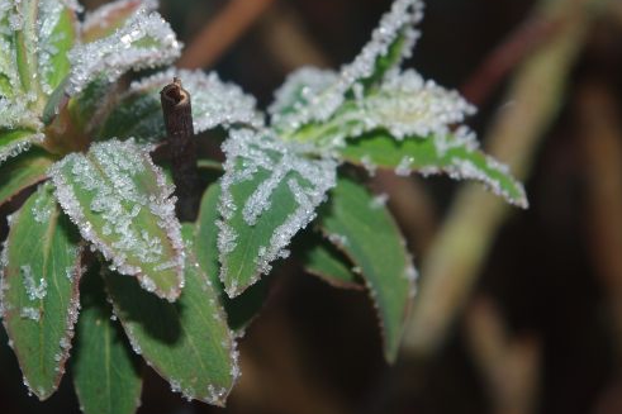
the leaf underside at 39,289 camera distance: 24.2 centimeters
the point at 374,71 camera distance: 27.8 centimeters
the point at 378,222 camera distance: 27.0 centimeters
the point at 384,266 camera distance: 26.9 centimeters
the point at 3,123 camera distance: 24.2 centimeters
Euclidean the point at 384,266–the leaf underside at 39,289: 6.8 centimeters
